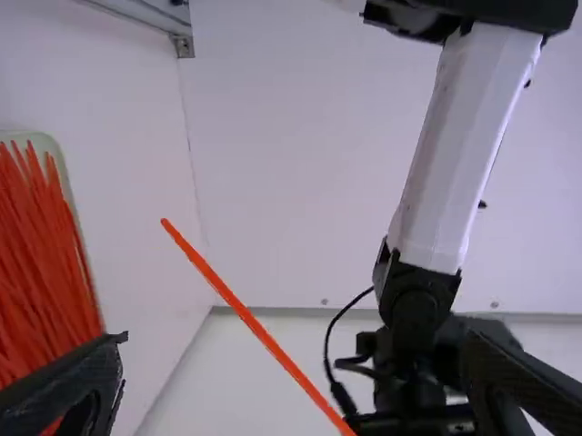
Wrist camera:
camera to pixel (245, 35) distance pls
about 28.8 inches
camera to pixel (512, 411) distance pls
about 3.2 inches
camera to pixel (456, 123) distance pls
about 10.1 inches
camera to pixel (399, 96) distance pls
about 29.0 inches
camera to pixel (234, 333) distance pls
about 35.0 inches
